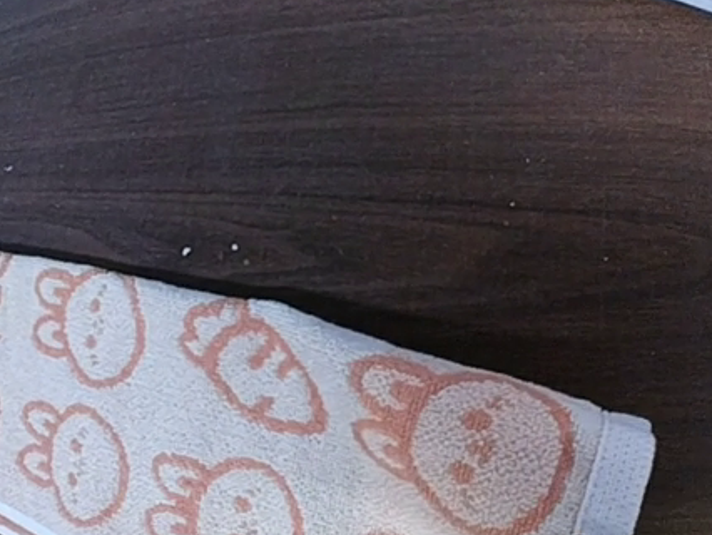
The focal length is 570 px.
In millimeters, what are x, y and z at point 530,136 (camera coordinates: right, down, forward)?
(60, -46, 187)

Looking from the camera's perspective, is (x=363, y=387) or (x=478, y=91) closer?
(x=363, y=387)

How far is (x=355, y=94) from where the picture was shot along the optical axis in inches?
8.18

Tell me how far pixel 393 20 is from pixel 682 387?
171 mm

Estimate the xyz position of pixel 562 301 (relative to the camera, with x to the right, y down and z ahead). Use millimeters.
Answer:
(66, 11, 174)

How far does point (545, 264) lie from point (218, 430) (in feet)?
0.399

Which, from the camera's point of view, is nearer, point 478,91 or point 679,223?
point 679,223

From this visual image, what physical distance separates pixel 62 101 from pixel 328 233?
166mm

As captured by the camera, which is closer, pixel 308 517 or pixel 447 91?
pixel 308 517

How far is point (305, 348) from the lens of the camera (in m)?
0.177

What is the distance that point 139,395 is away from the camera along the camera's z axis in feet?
0.642

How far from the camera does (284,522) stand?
168 mm

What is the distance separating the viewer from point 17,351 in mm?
221

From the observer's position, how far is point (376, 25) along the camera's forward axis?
0.211 metres

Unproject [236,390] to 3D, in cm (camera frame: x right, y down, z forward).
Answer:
(-4.0, 4.0, 18.2)

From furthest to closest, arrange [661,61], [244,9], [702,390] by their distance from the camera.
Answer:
[244,9] > [661,61] > [702,390]

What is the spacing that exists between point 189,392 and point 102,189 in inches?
4.11

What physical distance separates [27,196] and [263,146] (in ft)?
0.432

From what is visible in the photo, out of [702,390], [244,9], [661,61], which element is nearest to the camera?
[702,390]

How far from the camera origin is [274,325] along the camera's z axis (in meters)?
0.183

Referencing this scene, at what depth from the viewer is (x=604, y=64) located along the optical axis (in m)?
0.184

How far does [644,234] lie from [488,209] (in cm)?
5.3

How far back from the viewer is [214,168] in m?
0.218
